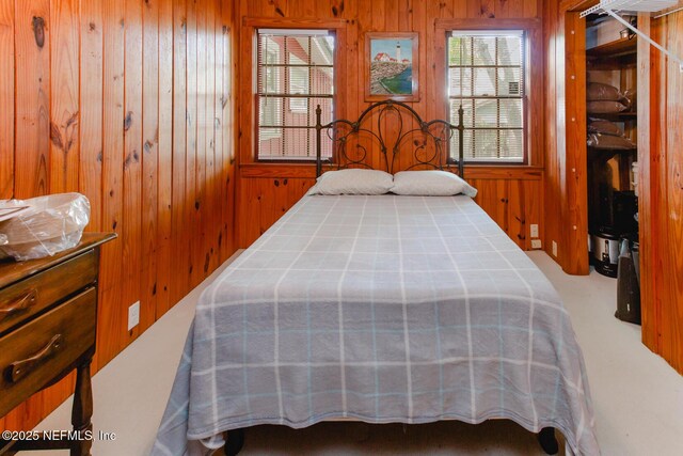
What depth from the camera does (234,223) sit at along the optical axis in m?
3.66

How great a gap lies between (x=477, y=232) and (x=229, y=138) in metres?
2.40

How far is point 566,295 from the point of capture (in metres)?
2.63

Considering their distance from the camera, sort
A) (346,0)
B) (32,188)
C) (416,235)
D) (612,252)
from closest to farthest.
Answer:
(32,188), (416,235), (612,252), (346,0)

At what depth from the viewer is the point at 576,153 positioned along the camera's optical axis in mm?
2996

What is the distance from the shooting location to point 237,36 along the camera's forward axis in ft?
11.6

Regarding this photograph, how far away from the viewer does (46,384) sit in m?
0.94

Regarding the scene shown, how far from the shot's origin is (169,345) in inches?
79.2

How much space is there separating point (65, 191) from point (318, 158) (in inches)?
86.3

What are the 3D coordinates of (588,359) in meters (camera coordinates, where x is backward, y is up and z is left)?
(-1.86, -0.60, -1.13)

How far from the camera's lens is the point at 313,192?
300cm

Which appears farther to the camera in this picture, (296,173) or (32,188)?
(296,173)

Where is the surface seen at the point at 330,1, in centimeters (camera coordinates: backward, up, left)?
(-351, 195, 10)

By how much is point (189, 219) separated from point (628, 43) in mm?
3301

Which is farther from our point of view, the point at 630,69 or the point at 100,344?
the point at 630,69

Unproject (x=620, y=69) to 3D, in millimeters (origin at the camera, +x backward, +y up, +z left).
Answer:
(-3332, 1293, -2284)

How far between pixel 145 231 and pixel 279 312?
1339 mm

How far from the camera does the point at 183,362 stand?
112 centimetres

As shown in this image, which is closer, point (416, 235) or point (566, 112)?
point (416, 235)

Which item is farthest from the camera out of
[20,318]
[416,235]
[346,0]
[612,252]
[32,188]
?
[346,0]

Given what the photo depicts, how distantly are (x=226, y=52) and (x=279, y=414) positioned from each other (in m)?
3.02

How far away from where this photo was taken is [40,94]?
1414 millimetres

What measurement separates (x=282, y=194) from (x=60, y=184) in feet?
7.25
